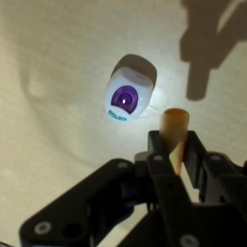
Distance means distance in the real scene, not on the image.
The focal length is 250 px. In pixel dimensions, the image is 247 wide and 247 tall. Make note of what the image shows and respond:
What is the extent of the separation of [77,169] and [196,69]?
0.615 ft

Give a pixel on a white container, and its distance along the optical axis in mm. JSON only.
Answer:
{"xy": [129, 97], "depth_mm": 204}

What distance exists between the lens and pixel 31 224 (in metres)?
0.08

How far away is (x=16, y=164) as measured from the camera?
0.33 meters

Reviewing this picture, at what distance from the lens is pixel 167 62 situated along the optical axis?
0.21 m

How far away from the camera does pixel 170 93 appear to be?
225 millimetres

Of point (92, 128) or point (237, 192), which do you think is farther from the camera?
point (92, 128)

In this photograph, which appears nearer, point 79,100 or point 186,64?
point 186,64

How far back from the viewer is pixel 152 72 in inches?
8.57

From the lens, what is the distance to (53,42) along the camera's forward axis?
224 millimetres

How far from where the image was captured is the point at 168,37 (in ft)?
0.65

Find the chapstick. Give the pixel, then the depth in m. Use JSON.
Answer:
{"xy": [175, 127], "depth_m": 0.153}

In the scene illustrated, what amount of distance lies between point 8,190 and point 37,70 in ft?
0.71

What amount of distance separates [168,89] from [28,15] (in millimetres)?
135

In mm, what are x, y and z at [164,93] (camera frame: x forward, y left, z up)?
(226, -37, 27)

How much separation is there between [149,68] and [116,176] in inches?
5.08

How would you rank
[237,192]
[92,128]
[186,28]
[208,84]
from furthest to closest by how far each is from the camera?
[92,128], [208,84], [186,28], [237,192]

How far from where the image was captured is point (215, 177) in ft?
0.37

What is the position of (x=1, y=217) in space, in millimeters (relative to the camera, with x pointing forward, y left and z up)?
(425, 205, -158)
